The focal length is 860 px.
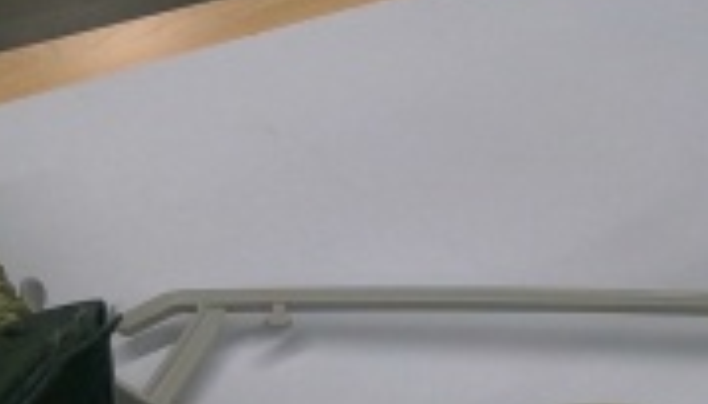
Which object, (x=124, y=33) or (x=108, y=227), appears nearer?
(x=108, y=227)

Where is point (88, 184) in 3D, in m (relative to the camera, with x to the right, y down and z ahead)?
(-0.122, -0.008, 0.404)

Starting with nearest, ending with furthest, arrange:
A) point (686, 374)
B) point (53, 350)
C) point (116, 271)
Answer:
point (53, 350)
point (686, 374)
point (116, 271)

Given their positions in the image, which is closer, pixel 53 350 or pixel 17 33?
pixel 53 350

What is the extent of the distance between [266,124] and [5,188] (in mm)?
130

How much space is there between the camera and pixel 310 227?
0.38 metres

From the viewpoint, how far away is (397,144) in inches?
17.48

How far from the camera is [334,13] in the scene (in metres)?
0.56

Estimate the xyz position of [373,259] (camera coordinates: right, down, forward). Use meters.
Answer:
(0.009, 0.025, 0.369)

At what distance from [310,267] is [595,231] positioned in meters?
0.13

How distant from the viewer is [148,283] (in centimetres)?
35.0

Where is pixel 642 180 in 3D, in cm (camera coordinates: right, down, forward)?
(14.5, -1.1, 42.8)

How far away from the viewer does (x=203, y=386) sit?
0.31 m

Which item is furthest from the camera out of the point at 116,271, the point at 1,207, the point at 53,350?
the point at 1,207

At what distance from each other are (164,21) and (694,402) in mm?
422

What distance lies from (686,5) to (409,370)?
0.41 metres

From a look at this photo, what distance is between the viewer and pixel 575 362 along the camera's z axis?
1.061ft

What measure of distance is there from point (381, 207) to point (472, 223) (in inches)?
1.67

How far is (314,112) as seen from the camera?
0.46 meters

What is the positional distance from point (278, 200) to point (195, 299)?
0.09 m

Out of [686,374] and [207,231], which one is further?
[207,231]

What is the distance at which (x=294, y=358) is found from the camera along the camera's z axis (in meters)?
0.32

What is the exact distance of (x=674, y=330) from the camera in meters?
0.34
